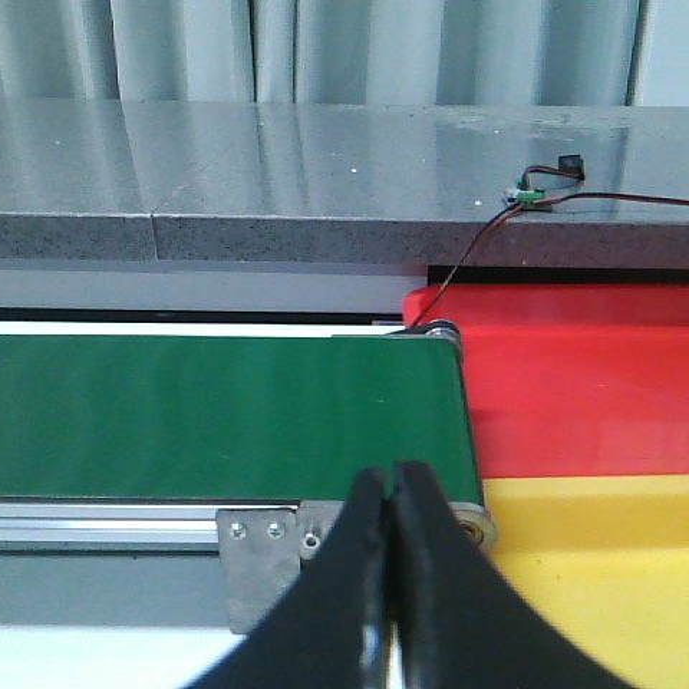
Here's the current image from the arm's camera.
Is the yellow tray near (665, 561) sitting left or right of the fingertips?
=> Right.
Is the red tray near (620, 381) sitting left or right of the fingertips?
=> Right.
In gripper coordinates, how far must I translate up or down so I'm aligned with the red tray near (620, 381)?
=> 14.6 cm down.
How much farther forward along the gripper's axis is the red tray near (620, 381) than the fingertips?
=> Around 37.2 cm.
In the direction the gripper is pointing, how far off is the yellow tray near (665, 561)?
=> Around 19.3 cm.
